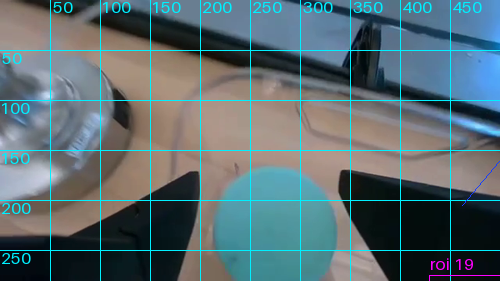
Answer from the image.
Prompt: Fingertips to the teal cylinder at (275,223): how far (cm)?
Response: 2.3 centimeters

